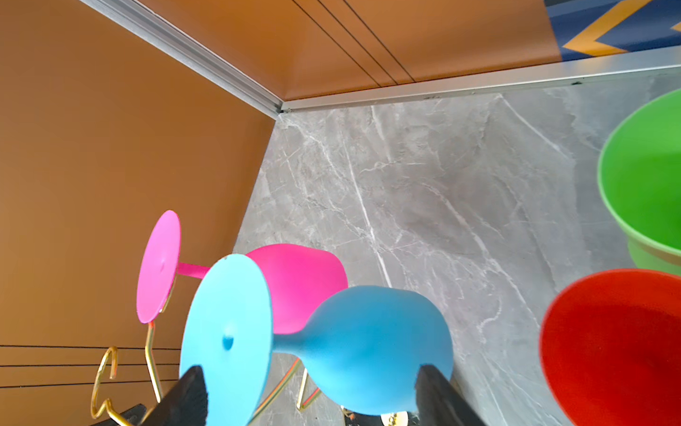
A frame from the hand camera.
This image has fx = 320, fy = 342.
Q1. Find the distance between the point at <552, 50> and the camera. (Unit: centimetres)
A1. 39.6 cm

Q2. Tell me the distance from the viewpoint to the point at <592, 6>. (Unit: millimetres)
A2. 328 mm

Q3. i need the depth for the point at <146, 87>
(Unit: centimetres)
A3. 62.0 cm

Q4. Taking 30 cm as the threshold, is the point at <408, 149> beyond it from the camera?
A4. yep

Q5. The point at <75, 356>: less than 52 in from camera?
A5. yep

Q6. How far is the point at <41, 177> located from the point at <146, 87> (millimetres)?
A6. 250 mm

